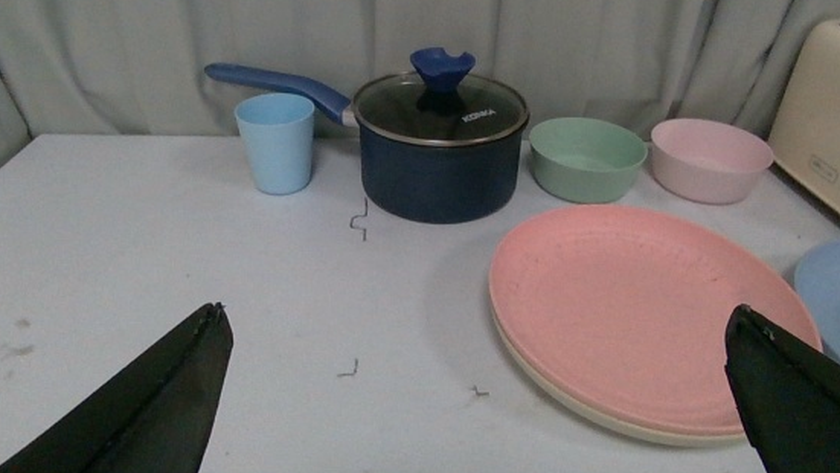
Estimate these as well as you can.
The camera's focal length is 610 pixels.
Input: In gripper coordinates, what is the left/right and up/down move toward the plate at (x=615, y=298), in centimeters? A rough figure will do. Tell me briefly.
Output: You'd move 15 centimeters right and 25 centimeters down.
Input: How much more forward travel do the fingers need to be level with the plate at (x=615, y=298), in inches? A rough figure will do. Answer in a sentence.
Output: Measured along the approach axis, the fingertips are short of the plate at (x=615, y=298) by 11 inches.
